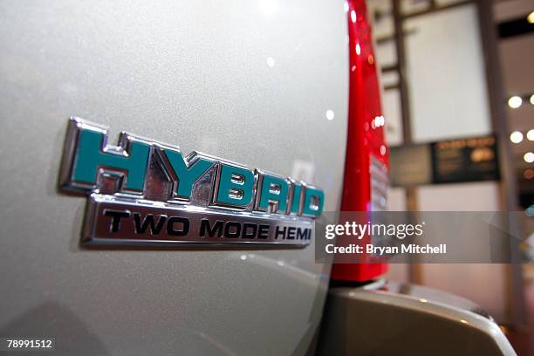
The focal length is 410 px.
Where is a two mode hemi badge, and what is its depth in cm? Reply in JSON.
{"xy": [181, 196], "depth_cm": 22.8}
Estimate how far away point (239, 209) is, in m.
0.26
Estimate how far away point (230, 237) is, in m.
0.26
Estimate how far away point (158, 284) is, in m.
0.22
